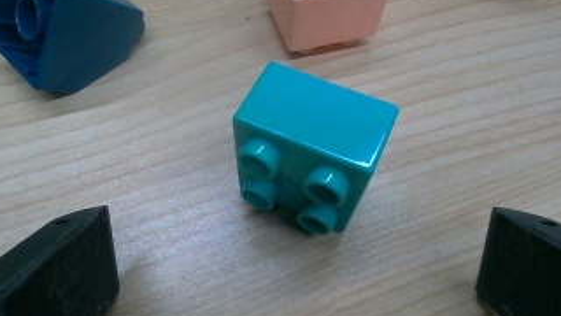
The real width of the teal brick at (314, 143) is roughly 3.1 centimeters.
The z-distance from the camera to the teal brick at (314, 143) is 7.9 centimeters.
